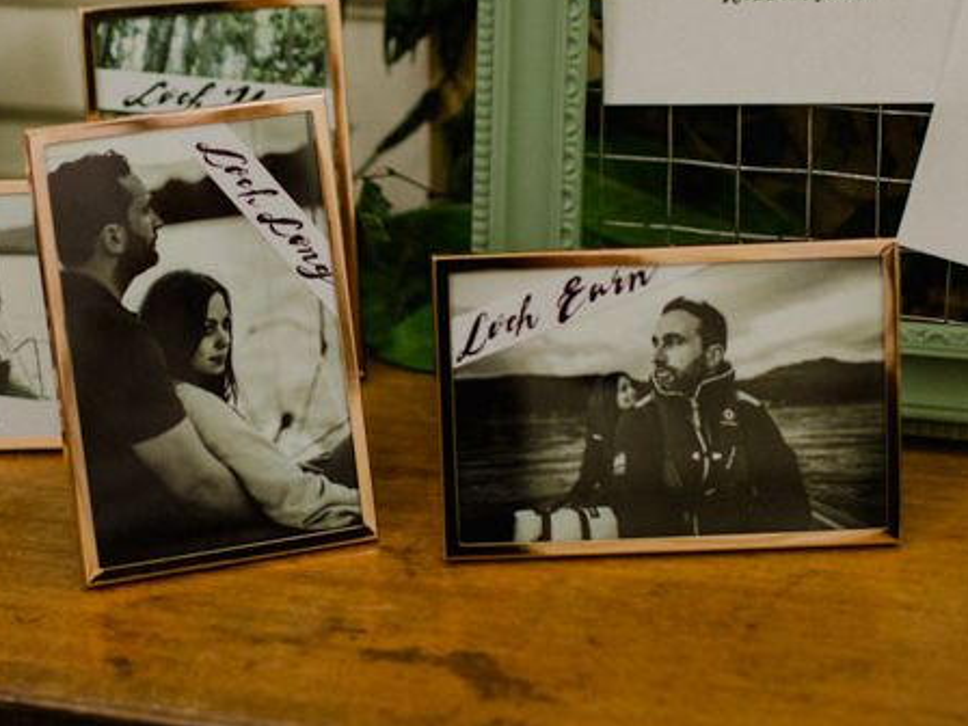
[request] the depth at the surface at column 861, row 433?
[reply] 74.0 centimeters
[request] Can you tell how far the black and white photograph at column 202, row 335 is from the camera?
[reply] 75.1 centimeters
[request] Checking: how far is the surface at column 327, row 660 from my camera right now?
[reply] 69.9 centimeters
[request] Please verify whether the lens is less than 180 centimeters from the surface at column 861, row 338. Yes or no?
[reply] yes
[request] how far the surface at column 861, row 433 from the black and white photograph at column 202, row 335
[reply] 22.7 centimeters
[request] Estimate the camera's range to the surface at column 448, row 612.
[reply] 72.1 centimeters
